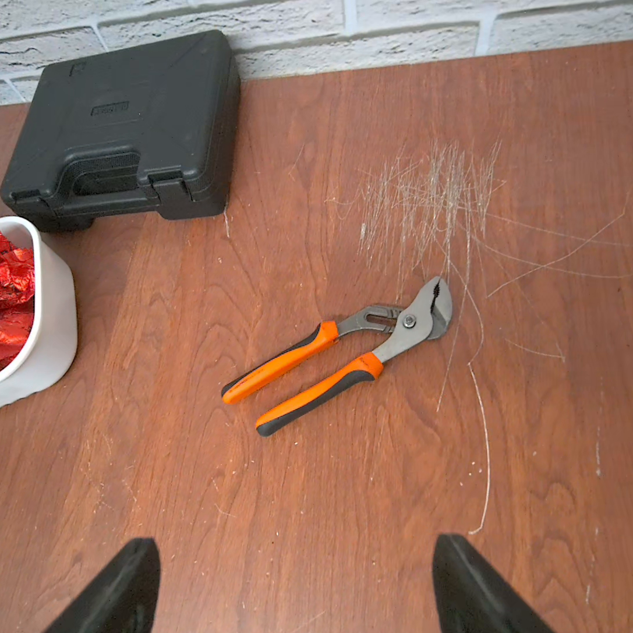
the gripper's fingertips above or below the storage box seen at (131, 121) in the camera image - below
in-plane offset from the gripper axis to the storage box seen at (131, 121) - 0.17m to the left, 0.09m up
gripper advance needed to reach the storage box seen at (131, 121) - 0.37m
